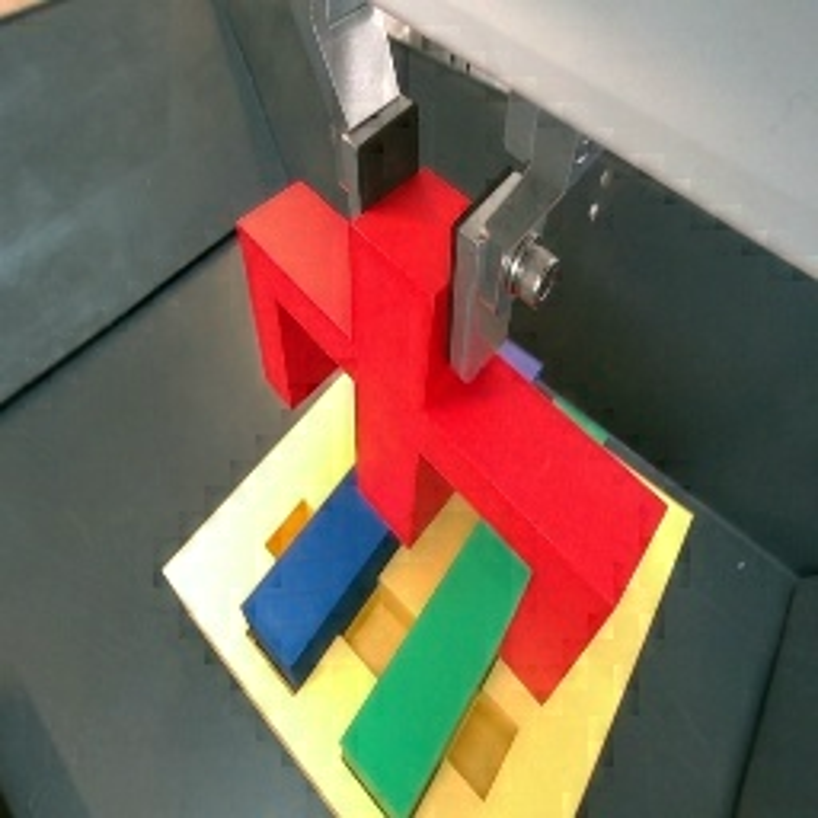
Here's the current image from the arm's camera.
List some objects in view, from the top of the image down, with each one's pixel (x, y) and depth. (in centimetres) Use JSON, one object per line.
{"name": "purple block", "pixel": [512, 356], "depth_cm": 27.2}
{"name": "blue block", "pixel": [314, 592], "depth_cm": 25.5}
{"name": "green block", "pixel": [407, 723], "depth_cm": 22.6}
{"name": "yellow wooden board", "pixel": [512, 755], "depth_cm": 24.6}

